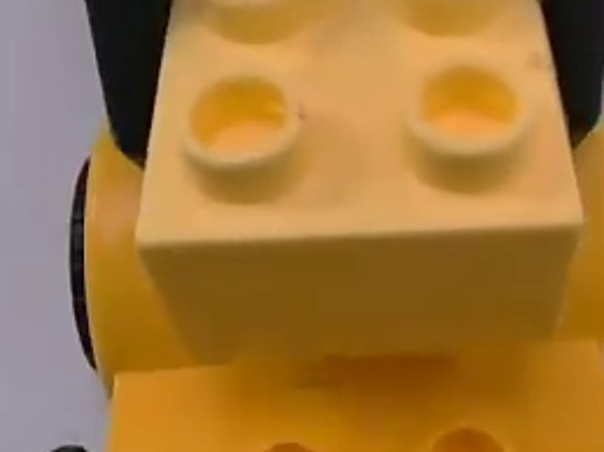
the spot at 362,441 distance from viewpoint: 8.8 centimetres
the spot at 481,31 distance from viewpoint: 7.8 centimetres
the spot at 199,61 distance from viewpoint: 7.9 centimetres
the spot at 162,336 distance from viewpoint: 9.5 centimetres
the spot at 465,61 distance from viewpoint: 7.4 centimetres
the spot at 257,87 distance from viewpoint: 7.6 centimetres
